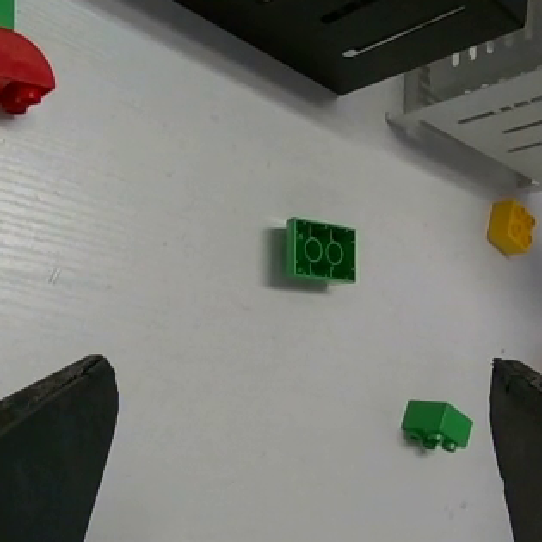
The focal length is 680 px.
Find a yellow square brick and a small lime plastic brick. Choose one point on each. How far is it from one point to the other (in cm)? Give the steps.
Yellow square brick: at (511, 226), depth: about 51.9 cm
Small lime plastic brick: at (320, 248), depth: about 37.4 cm
Offset across the image: about 14.9 cm
Depth offset = 51.9 - 37.4 = 14.5 cm
Straight-line distance = sqrt(offset across the image^2 + depth offset^2) = sqrt(14.9^2 + 14.5^2) = 20.8 cm
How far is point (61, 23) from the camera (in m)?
0.301
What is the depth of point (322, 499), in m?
0.392
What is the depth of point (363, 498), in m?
0.415
